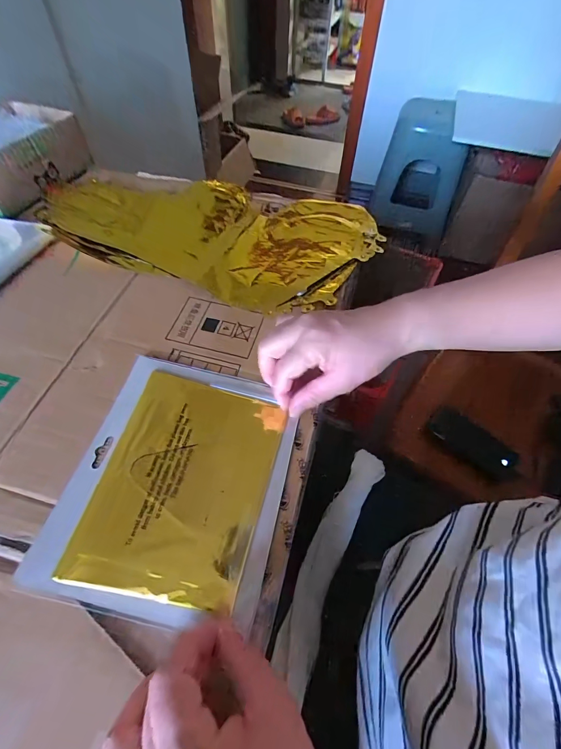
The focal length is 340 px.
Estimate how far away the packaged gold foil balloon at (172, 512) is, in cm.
27.7
